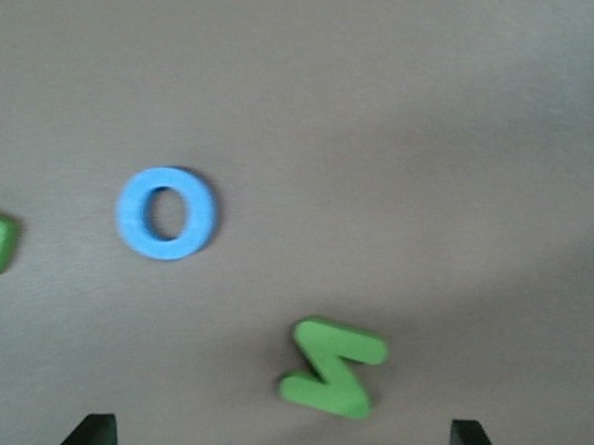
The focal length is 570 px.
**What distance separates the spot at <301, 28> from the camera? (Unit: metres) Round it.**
I'd estimate 0.19 metres.

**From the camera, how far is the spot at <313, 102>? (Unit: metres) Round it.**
It's about 0.19 metres away.

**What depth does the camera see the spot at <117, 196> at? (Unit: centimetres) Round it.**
Close to 20 centimetres.

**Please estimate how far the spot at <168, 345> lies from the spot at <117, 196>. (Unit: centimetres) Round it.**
6 centimetres or so.

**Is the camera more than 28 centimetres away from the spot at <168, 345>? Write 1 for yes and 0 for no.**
0

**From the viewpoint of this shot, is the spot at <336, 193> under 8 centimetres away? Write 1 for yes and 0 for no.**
0

